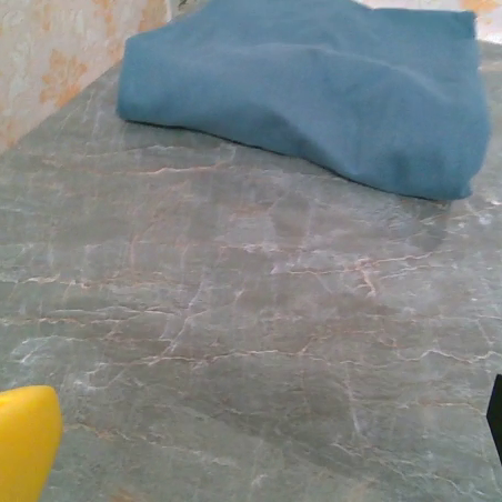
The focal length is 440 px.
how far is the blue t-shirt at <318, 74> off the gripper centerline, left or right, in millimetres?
25 millimetres right.
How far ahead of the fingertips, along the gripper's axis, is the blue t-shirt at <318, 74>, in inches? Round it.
8 inches.
